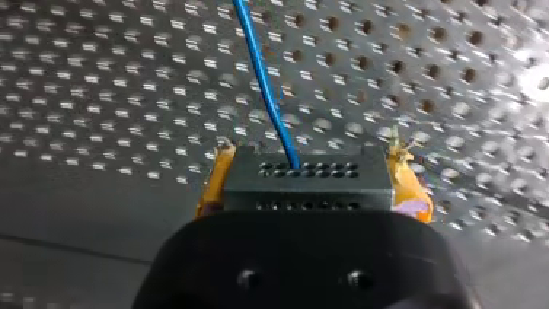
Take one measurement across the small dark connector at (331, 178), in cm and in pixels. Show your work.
True span ~ 4.3 cm
Edge pixels: (226, 178), (390, 178)
Span in the image = 390 - 226 = 164 px
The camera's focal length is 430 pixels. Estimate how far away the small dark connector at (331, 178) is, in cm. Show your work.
Depth = focal length * true span / span in the image = 430 * 4.3 / 164 = 11.3 cm
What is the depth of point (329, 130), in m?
0.27
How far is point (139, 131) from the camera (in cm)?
29.2
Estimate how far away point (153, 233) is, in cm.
31.1
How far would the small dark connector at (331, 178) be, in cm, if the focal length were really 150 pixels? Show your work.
Depth = focal length * true span / span in the image = 150 * 4.3 / 164 = 3.9 cm
